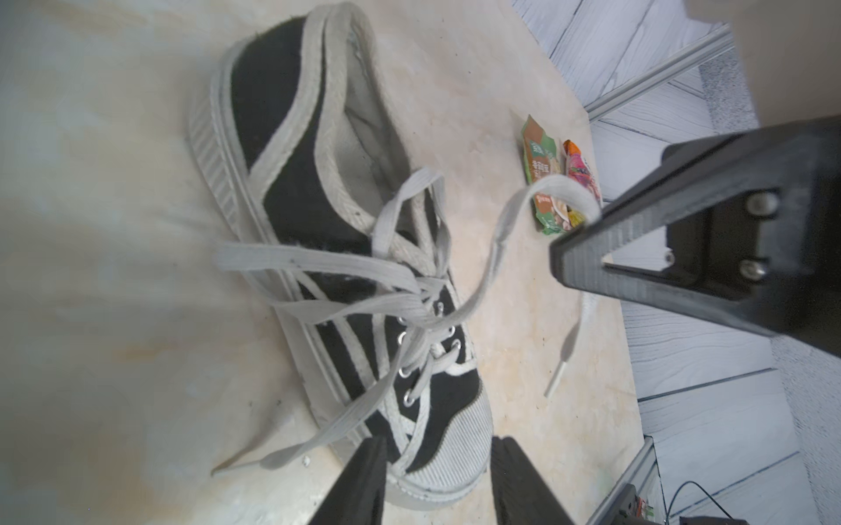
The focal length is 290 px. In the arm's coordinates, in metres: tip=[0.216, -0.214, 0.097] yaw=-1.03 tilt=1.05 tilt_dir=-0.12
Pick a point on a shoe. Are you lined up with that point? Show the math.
Shoe: pixel (331, 212)
Spot straight below the gripper: (349, 426)
Offset right in the picture ~ -0.032 m
Offset up in the picture ~ 0.073 m
Picture right, in the arm's axes = (cos(yaw), sin(yaw)) = (cos(-1.03), sin(-1.03)) = (0.515, -0.857)
Picture up, in the arm's axes = (-sin(yaw), cos(yaw)) = (0.857, 0.515)
Move = offset right * picture right + offset up * picture up = -0.032 * (0.515, -0.857) + 0.073 * (0.857, 0.515) = (0.046, 0.065) m
Goal = tip + move = (0.216, -0.214) + (0.046, 0.065) = (0.262, -0.149) m
Length of the move = sqrt(0.046**2 + 0.065**2) = 0.080 m
Lined up (within 0.02 m)? 0.080 >= 0.02, so no
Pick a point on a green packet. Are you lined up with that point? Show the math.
Green packet: pixel (541, 161)
Spot straight below the gripper: (349, 426)
Offset right in the picture ~ 0.276 m
Offset up in the picture ~ 0.277 m
Picture right, in the arm's axes = (cos(yaw), sin(yaw)) = (cos(-1.03), sin(-1.03)) = (0.515, -0.857)
Picture up, in the arm's axes = (-sin(yaw), cos(yaw)) = (0.857, 0.515)
Move = offset right * picture right + offset up * picture up = 0.276 * (0.515, -0.857) + 0.277 * (0.857, 0.515) = (0.380, -0.094) m
Goal = tip + move = (0.216, -0.214) + (0.380, -0.094) = (0.596, -0.308) m
Length of the move = sqrt(0.380**2 + (-0.094)**2) = 0.391 m
Lined up (within 0.02 m)? 0.391 >= 0.02, so no
